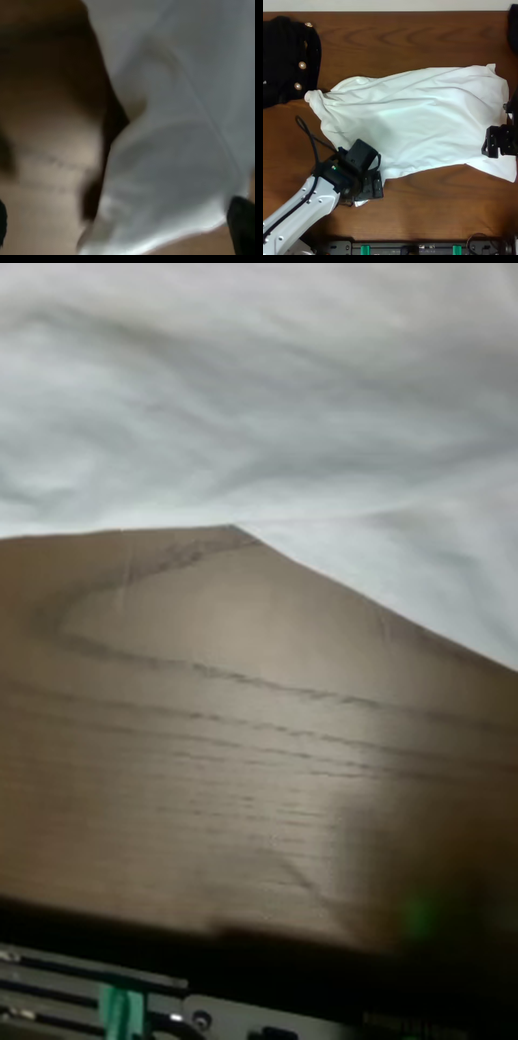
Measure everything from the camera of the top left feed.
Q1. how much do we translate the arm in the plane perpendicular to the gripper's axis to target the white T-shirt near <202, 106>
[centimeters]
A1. 4.1 centimetres right, 3.5 centimetres up

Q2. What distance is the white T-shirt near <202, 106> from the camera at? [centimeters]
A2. 10.3 centimetres

